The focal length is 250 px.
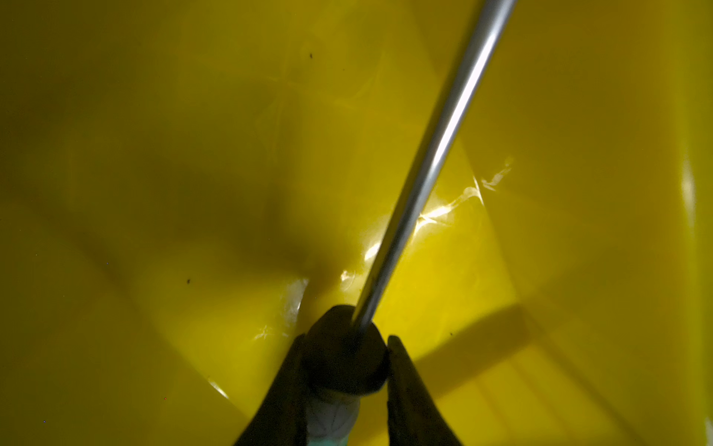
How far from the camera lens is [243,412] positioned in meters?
0.136

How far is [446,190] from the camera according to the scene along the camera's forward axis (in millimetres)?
115

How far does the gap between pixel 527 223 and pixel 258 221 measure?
0.363 feet

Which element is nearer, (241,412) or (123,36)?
(123,36)

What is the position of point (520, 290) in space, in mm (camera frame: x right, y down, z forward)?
(88, 38, 132)

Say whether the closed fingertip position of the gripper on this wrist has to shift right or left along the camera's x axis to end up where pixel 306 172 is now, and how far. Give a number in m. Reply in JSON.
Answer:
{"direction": "left", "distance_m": 0.019}

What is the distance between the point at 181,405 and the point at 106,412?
3.0 centimetres

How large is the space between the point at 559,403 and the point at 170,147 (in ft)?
0.686

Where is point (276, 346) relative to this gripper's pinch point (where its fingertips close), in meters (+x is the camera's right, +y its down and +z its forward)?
(-0.038, 0.012, 0.033)

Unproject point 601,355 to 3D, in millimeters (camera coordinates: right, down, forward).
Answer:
(102, 54, 102)

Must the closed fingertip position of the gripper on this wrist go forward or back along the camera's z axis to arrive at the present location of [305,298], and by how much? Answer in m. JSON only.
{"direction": "forward", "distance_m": 0.028}

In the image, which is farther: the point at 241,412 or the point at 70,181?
the point at 241,412

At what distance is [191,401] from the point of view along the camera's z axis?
0.373 ft

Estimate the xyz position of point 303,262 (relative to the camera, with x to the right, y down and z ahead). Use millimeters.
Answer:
(-23, 21, 117)

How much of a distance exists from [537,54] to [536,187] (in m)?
0.041

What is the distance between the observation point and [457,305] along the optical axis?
135 mm

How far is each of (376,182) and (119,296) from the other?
11.8 centimetres

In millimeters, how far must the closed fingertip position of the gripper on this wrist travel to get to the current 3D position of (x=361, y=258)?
41

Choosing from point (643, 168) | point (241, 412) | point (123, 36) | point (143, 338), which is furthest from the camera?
point (241, 412)

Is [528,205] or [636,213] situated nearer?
[636,213]

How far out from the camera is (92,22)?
0.082 metres

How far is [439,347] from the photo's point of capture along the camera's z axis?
5.60 inches

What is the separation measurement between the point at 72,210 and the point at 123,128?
0.122 ft

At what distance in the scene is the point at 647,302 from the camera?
0.238 feet

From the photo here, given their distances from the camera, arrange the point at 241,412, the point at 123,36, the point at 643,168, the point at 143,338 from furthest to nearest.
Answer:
the point at 241,412
the point at 143,338
the point at 123,36
the point at 643,168

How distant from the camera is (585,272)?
0.087 meters

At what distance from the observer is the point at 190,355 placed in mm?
121
